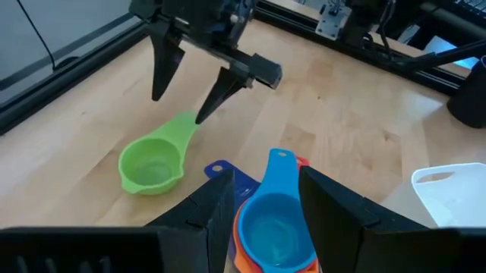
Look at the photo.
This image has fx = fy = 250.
[request] What is the lateral distance, with direction, from the gripper tips to the small green plastic measuring cup (centimeters)?
[reply] left by 12.0 cm
[request] What is the forward (approach-axis) distance from the jaw tips to the small green plastic measuring cup (centimeters)?
[reply] ~16.7 cm
